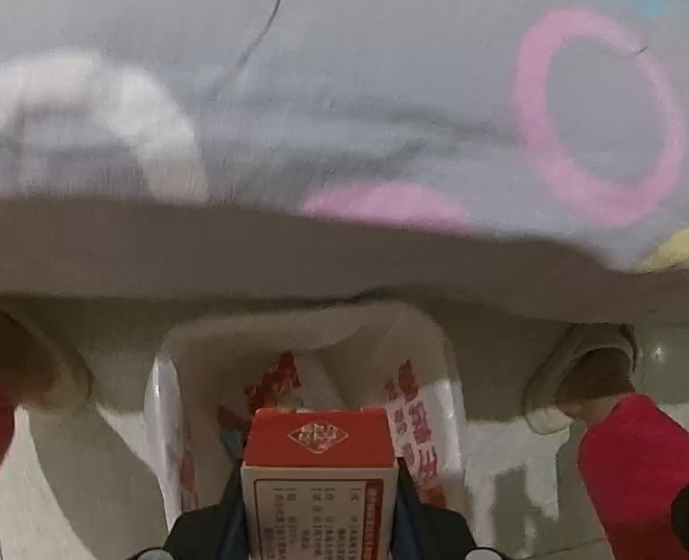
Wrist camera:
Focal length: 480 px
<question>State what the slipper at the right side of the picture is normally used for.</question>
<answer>It is worn on the foot, usually for walking around indoors.</answer>
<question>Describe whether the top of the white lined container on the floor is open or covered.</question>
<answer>The top of the container is open.</answer>
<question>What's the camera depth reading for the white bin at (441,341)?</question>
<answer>Looks like 37.1 cm.</answer>
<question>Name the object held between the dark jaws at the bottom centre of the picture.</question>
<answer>A small red and white box</answer>
